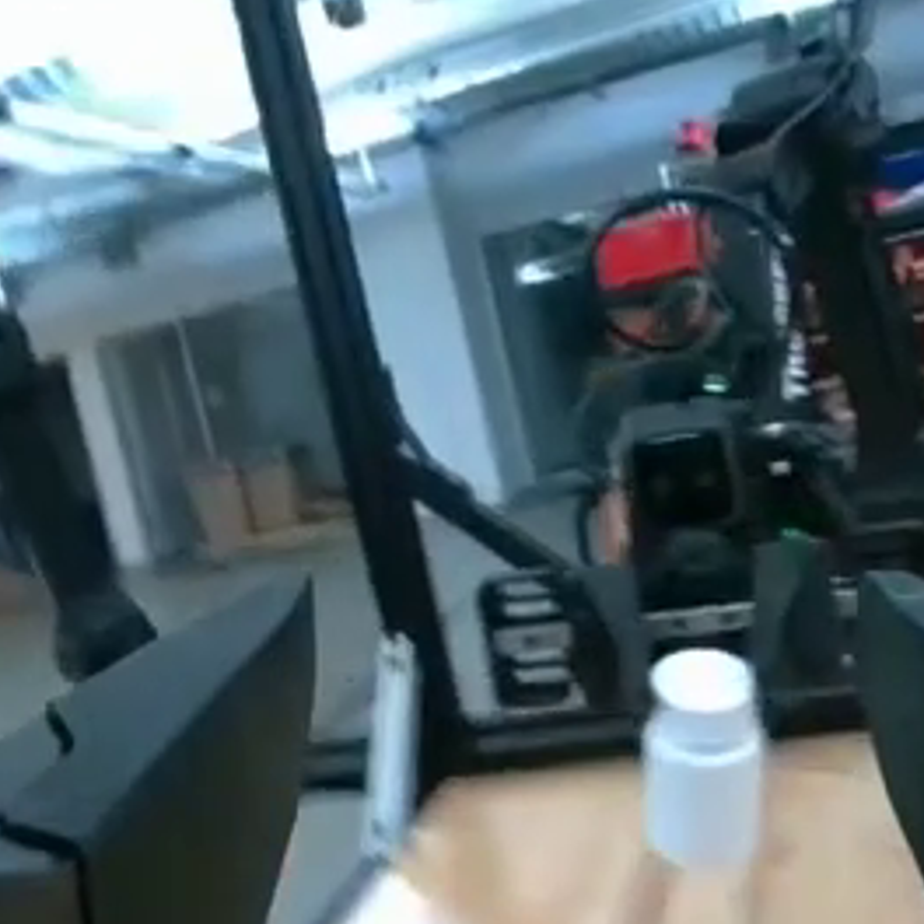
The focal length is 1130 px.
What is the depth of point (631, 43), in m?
4.965
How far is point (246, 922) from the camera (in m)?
0.086
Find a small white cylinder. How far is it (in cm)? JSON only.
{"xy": [701, 733], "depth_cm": 37.6}
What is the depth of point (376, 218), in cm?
539.9
